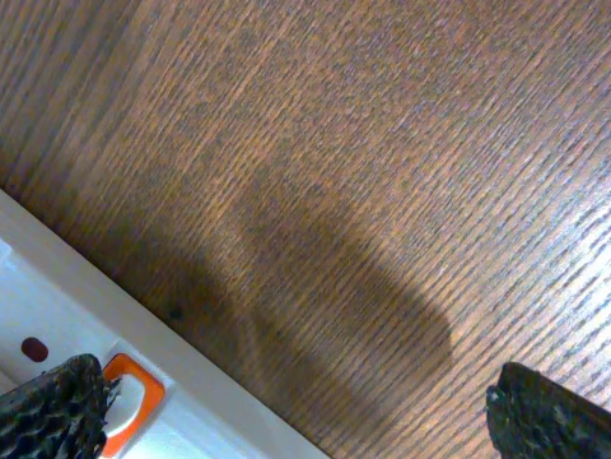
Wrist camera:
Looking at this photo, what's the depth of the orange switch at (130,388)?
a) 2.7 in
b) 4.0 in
b)
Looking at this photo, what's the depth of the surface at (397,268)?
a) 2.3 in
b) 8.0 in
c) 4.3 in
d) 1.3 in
c)
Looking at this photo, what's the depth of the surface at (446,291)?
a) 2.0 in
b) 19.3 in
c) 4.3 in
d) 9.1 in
c)
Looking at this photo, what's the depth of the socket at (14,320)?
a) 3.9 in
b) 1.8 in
a)
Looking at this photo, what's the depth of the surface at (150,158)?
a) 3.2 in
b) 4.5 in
b)
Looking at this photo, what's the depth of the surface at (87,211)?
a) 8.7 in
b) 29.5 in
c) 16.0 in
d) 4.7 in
d)
